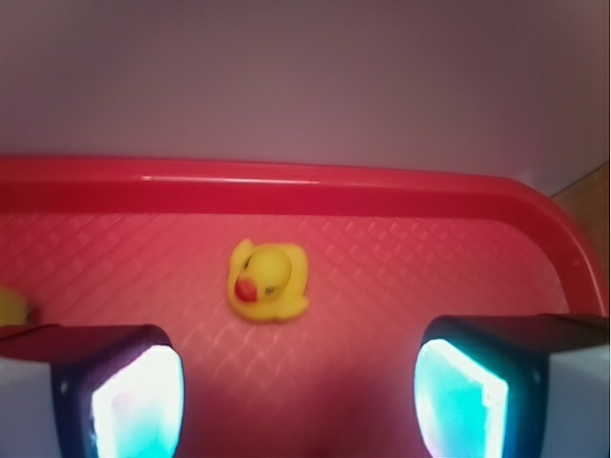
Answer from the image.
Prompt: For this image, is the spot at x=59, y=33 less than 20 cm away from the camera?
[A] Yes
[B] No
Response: [A] Yes

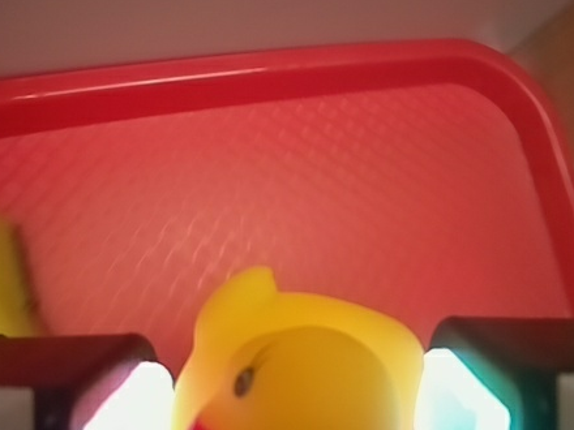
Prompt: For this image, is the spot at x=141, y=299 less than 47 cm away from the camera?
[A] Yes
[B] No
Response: [A] Yes

